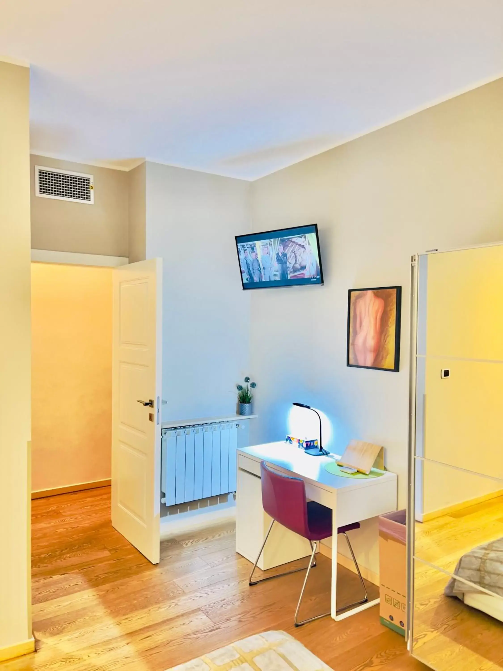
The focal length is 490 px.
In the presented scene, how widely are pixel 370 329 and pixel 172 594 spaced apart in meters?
1.93

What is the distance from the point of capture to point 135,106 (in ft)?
8.78

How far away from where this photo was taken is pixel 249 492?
323cm

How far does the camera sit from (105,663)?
223 cm

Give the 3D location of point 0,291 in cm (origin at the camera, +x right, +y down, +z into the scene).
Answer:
(-115, -20, 226)

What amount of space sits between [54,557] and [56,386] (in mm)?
1674

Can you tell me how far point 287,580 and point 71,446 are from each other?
251cm

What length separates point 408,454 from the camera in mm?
2316

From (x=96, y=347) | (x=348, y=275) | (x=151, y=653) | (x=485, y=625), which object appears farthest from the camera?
(x=96, y=347)

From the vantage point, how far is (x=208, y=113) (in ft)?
9.09

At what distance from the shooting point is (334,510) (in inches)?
103

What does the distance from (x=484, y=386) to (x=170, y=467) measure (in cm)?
235

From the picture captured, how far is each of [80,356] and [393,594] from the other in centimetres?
336

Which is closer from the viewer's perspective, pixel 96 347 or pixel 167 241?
pixel 167 241

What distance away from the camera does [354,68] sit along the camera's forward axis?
2.26m

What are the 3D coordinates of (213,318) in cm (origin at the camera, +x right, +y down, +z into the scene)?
(-30, -13, 392)

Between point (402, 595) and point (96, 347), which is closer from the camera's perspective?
point (402, 595)

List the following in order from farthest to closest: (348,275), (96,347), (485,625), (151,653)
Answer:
(96,347), (348,275), (151,653), (485,625)

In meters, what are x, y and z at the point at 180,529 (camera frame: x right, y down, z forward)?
(-0.53, 1.47, 3.73)

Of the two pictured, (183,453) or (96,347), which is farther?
(96,347)

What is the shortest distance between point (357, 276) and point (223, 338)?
1318mm

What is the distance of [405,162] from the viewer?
110 inches

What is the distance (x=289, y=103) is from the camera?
8.64 feet
